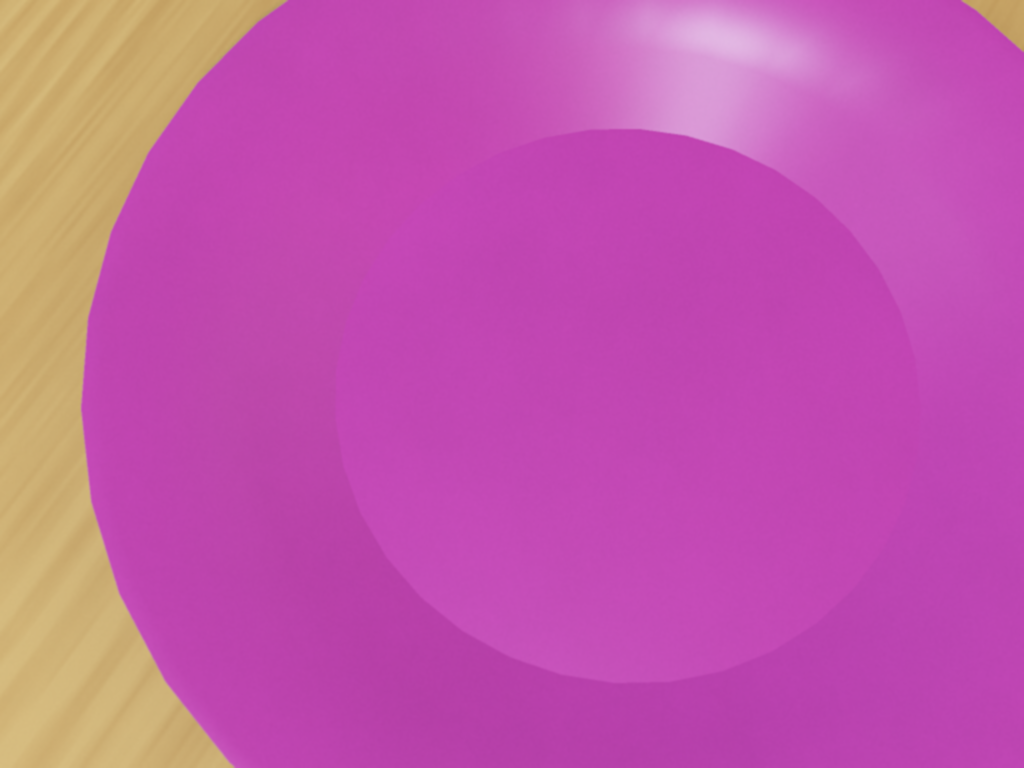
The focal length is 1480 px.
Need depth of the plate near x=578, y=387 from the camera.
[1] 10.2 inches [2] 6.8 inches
1
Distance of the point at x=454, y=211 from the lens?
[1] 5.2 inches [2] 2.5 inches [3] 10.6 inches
3
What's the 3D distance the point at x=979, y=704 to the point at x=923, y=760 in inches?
0.5 inches
